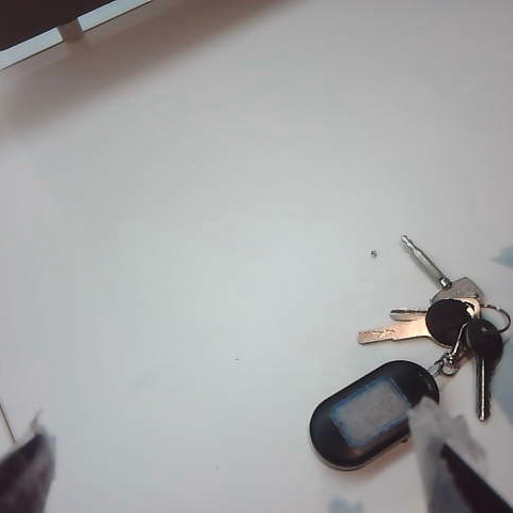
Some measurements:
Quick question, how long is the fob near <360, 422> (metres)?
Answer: 0.070 metres
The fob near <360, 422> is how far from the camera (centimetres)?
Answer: 23.8 centimetres
